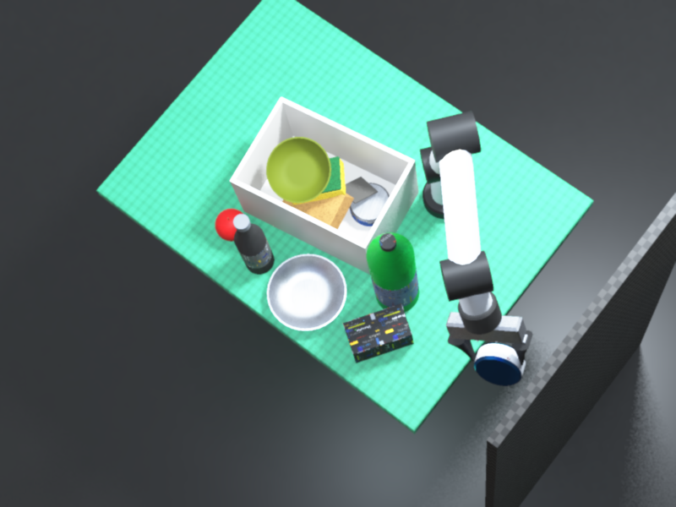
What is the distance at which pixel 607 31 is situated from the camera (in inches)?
143.86

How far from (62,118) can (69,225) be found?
0.31 metres

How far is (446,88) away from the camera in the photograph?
11.963 feet

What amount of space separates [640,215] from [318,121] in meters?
1.13

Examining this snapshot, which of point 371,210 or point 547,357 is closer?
point 371,210

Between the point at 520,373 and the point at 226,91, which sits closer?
the point at 520,373

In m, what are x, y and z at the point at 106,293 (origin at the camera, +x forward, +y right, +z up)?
(3.553, -0.596, -0.104)

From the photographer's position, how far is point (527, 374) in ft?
11.09

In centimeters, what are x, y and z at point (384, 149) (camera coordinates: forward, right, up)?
(265.8, 8.9, 20.0)

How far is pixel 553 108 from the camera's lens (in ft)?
11.81

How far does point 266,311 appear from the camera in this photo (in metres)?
2.75

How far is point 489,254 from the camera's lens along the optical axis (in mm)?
2748

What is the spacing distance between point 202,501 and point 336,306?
86.7 cm

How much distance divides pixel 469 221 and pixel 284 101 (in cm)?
65.3

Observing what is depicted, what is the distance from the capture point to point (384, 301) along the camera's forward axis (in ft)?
8.75

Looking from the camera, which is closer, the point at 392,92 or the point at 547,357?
the point at 392,92

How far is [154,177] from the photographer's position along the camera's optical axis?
113.11 inches
